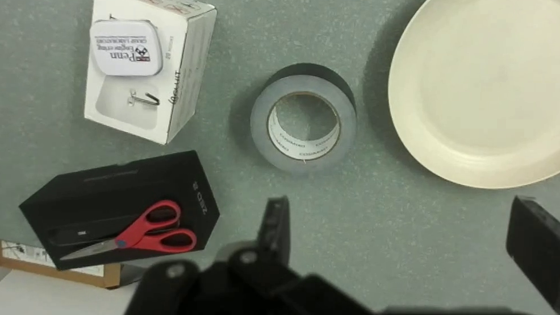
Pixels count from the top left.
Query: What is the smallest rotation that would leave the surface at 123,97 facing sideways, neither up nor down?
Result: about 87°
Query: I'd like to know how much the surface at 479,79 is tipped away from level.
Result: about 1°
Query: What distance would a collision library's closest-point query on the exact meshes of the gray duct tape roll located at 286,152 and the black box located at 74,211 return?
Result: about 96 mm
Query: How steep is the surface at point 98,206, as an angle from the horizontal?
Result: about 7°
